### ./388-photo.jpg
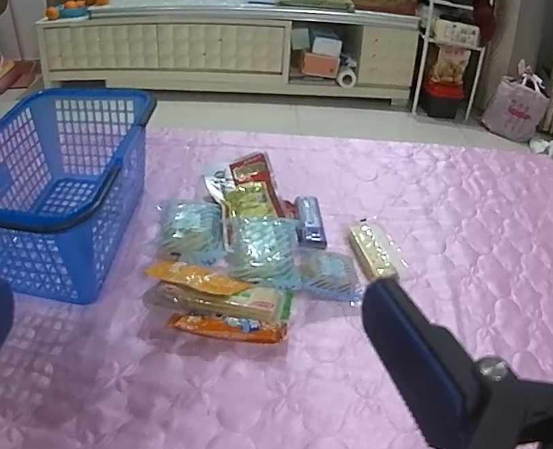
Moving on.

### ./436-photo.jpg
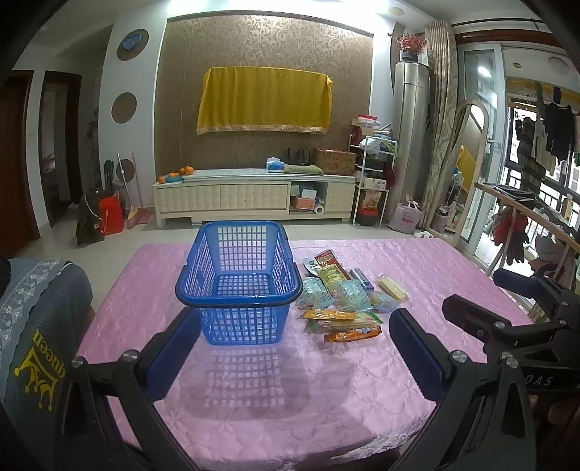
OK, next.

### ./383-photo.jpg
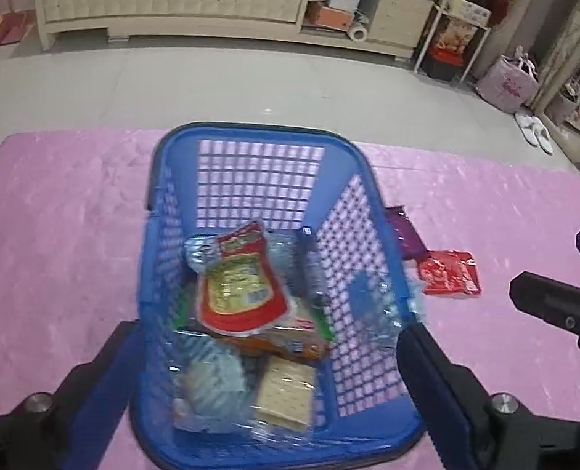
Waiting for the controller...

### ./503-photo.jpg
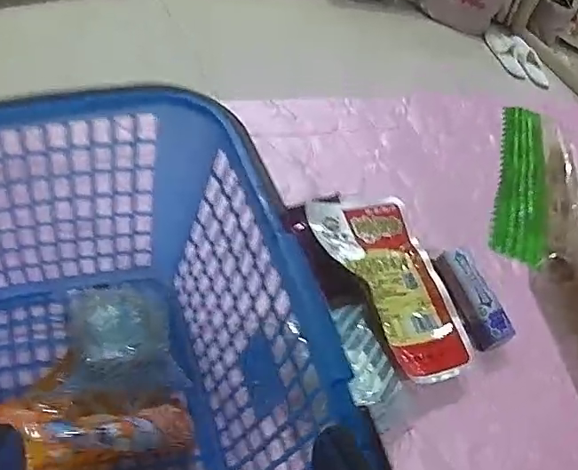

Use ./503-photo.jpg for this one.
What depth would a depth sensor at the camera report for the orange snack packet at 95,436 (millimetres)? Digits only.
212
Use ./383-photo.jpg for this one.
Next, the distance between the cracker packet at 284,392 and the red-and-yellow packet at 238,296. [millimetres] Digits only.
87
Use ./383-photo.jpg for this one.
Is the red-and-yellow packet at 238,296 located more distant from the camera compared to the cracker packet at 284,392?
yes
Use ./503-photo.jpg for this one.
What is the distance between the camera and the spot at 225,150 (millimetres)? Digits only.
211
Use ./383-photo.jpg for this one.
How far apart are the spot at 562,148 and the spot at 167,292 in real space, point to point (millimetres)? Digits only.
2081
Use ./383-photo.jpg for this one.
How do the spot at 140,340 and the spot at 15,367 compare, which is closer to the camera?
spot at 140,340
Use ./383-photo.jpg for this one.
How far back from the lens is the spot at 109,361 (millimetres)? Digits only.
86
